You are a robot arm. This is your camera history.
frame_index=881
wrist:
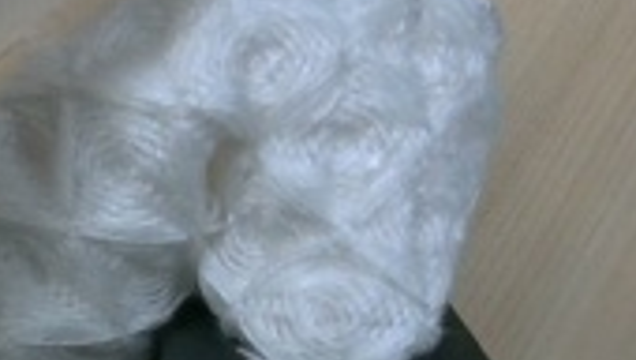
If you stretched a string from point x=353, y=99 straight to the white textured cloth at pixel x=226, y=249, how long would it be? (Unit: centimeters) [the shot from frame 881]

around 2.1 cm

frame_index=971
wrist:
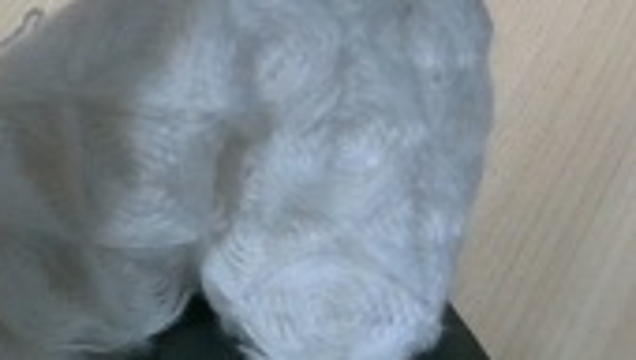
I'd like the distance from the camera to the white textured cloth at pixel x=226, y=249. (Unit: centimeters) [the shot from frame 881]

around 8.5 cm

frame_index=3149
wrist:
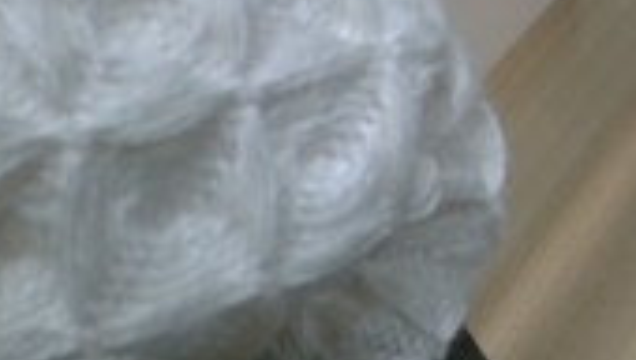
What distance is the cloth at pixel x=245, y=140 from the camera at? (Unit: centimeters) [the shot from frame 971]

around 8.2 cm

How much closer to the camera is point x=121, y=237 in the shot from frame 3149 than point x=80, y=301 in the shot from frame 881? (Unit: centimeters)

2.3 cm

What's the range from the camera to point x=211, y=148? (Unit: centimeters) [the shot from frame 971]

around 8.1 cm

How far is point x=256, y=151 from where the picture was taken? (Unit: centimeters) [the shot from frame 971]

around 8.2 cm

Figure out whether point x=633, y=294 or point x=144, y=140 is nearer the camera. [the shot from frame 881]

point x=144, y=140

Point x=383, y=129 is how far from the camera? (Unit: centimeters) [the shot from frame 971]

around 8.5 cm

